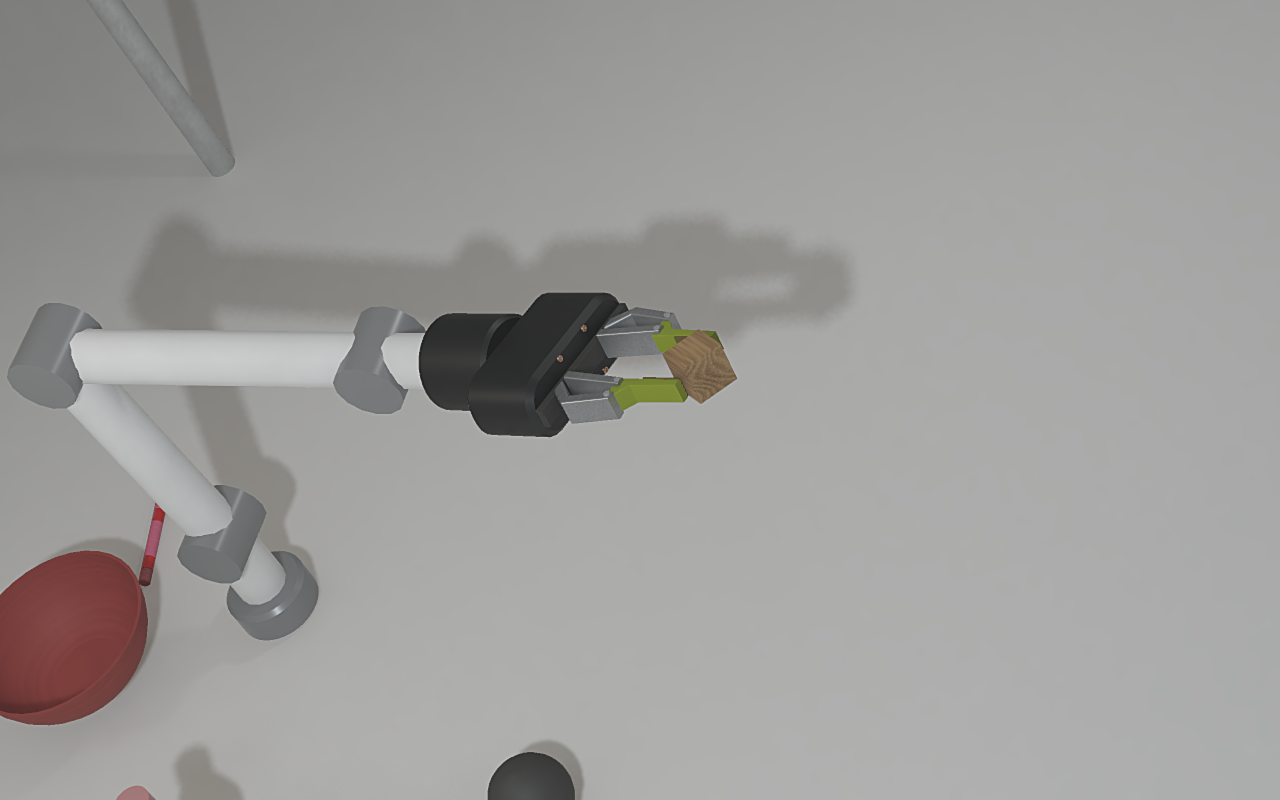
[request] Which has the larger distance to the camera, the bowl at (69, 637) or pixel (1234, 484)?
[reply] the bowl at (69, 637)
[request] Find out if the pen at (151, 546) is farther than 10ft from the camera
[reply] no
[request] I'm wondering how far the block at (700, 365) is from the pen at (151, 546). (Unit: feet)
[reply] approx. 2.5ft
